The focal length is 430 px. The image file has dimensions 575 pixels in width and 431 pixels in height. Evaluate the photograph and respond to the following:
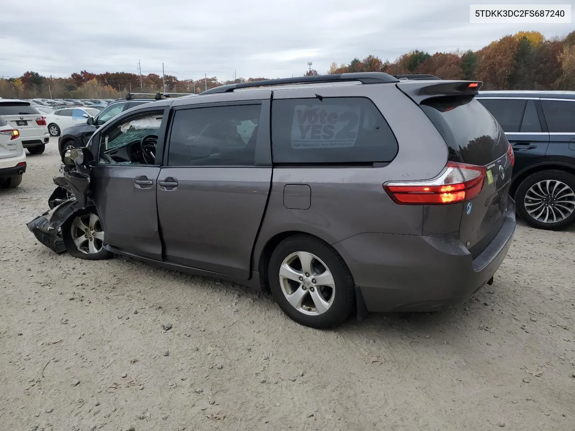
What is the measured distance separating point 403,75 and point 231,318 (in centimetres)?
240

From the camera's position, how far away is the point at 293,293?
3.22 m

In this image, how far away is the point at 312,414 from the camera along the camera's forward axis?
2.40 m

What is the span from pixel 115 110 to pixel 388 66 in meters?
48.6

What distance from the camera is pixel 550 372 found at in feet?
8.80

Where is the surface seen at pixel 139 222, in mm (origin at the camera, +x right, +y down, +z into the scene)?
(-1358, 68, 3943)

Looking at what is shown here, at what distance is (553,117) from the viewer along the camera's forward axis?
5.66 meters

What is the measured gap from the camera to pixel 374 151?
2.73 meters

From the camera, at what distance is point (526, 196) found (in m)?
5.77

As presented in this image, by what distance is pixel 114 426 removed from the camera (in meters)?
2.35

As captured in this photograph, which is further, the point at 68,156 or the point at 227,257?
the point at 68,156

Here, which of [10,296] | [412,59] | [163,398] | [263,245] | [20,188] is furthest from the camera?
[412,59]

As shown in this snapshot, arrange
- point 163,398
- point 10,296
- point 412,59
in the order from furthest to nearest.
point 412,59, point 10,296, point 163,398

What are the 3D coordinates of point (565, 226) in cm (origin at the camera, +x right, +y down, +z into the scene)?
(359, 14, 557)

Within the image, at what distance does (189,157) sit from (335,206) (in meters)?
1.48

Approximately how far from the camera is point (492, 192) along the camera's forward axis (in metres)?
2.93

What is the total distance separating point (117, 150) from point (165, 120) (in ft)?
3.20

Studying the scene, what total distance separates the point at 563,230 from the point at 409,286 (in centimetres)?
406

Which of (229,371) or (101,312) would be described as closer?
(229,371)

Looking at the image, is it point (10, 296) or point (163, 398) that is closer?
point (163, 398)

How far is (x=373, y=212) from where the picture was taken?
8.78ft

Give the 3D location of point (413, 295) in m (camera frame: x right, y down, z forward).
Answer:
(0.80, 0.51, 2.73)

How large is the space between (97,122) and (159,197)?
29.2ft
